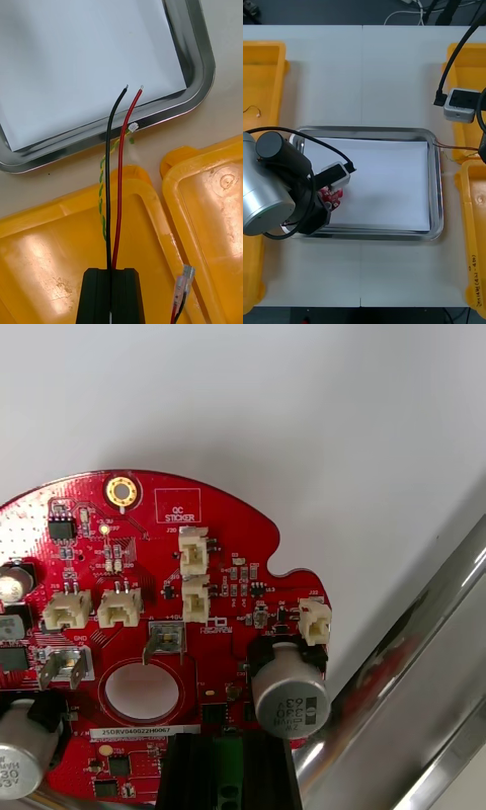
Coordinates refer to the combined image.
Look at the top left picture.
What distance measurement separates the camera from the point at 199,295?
256 millimetres

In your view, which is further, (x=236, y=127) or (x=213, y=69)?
(x=236, y=127)

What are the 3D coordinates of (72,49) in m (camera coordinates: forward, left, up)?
(0.240, 0.051, 0.118)

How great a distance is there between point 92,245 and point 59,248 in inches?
1.83

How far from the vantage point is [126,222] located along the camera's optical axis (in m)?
0.301

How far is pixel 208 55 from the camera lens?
0.213 metres

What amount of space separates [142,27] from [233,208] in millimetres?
232

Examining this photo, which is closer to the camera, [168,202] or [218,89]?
[168,202]

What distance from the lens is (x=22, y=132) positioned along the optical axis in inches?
10.56

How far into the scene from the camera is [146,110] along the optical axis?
24.3 centimetres

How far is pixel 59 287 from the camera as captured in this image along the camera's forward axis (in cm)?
34.0

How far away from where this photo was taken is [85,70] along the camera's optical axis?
0.246 meters

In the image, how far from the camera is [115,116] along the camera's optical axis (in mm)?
255

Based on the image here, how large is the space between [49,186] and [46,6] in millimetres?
200

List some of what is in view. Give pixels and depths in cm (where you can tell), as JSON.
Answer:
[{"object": "twisted yellow-green strand", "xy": [100, 191]}, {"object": "yellow bin", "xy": [29, 256], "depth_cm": 32.5}, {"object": "clear plug", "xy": [183, 283]}]

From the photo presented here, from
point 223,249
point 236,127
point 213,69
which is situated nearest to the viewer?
point 213,69

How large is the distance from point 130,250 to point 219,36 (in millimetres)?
271

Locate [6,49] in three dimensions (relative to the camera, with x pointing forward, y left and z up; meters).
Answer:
(0.242, 0.123, 0.120)
